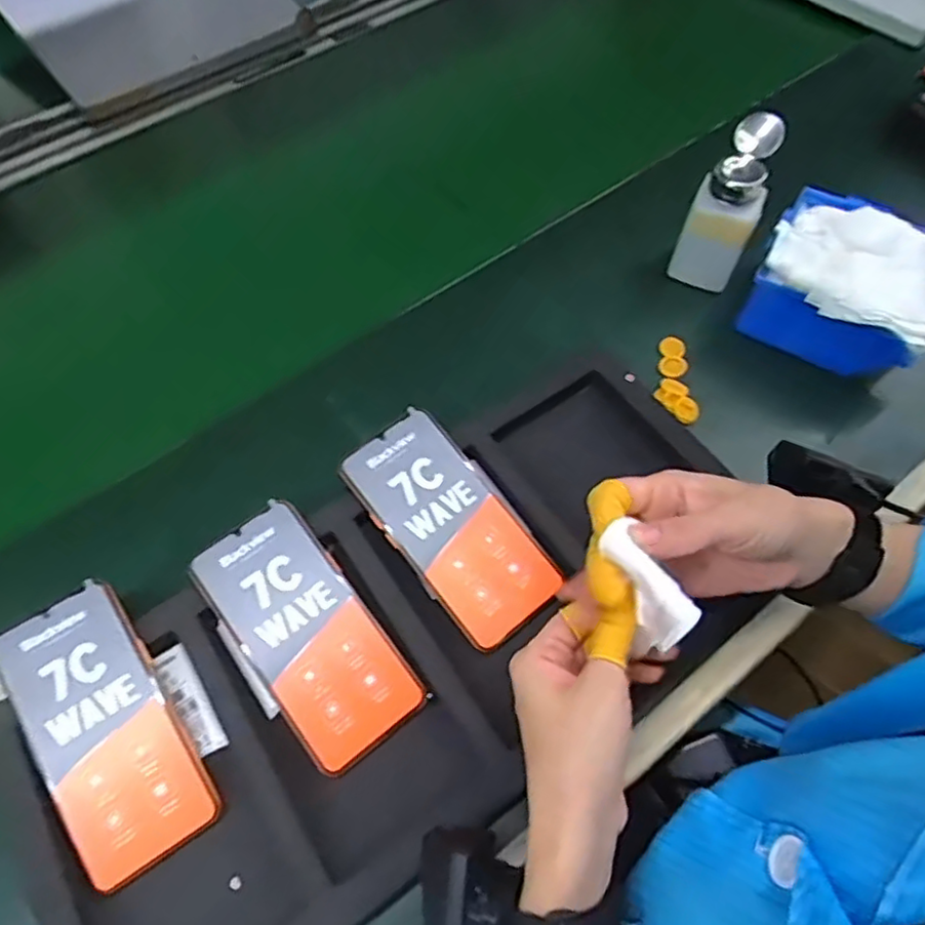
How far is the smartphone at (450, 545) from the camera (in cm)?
45.7
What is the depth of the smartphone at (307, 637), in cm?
42.7
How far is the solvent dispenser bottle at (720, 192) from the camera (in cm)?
55.6
